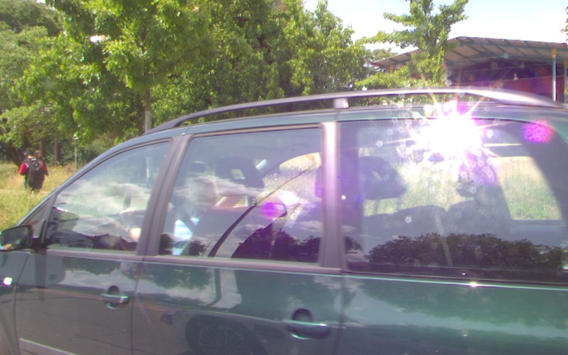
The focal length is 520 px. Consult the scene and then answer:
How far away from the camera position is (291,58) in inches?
849

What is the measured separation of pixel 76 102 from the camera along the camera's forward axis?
18.7 m

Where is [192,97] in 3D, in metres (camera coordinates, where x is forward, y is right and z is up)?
(20.76, -3.38, 2.94)

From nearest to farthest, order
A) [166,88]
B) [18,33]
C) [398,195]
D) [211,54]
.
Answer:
1. [398,195]
2. [211,54]
3. [166,88]
4. [18,33]

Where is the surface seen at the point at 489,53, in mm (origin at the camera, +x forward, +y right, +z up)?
(45920, 18895, 11027)

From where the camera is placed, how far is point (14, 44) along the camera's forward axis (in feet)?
97.5

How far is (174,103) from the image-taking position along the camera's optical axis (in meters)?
20.4

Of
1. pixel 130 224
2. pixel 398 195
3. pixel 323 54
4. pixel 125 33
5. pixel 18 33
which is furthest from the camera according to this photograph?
pixel 18 33

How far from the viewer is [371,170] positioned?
1.88m

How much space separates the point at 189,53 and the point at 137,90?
3.21 ft

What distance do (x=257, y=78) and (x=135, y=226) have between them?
55.7 ft

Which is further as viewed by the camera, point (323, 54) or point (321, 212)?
point (323, 54)

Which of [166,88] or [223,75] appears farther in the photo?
[223,75]

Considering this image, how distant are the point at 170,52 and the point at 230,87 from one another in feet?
38.2

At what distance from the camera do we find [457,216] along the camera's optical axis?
2.33 meters

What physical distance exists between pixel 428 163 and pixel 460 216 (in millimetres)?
610

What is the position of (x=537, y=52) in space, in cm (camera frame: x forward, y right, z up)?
(4058, 2093, 1000)

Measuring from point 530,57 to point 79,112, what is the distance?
126ft

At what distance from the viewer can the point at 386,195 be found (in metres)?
1.85

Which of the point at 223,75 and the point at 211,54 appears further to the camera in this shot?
the point at 223,75

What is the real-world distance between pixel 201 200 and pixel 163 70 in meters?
5.98

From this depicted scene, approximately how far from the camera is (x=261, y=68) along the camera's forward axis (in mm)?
19608

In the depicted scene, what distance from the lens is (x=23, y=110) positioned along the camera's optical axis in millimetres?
28225
